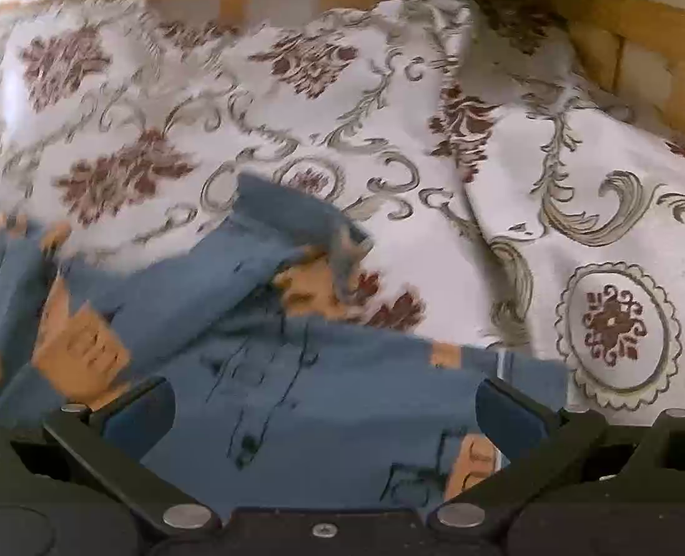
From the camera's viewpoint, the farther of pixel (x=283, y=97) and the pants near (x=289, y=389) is pixel (x=283, y=97).
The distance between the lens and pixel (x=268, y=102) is 528 mm.
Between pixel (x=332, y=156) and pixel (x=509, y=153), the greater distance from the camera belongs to pixel (x=332, y=156).
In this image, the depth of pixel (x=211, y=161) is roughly 432 mm.
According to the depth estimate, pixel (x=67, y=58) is 553 mm from the camera.
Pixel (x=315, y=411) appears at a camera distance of 203 mm.
